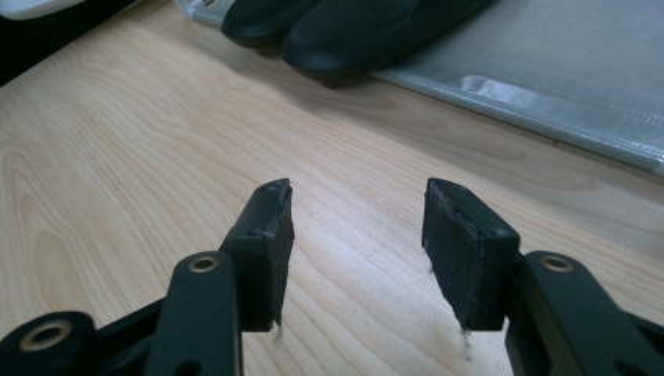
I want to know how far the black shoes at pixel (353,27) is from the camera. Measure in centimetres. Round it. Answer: In this image, the depth of the black shoes at pixel (353,27) is roughly 22 cm.
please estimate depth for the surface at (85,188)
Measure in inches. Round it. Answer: The z-distance from the camera to the surface at (85,188) is 10 in.
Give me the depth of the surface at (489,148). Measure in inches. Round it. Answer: The estimated depth of the surface at (489,148) from the camera is 7 in.
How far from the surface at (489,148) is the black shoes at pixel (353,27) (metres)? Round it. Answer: A string stretched from the black shoes at pixel (353,27) to the surface at (489,148) would measure 0.11 m.
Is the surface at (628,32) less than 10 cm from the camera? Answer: No
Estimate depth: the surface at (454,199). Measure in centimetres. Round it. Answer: The depth of the surface at (454,199) is 9 cm.
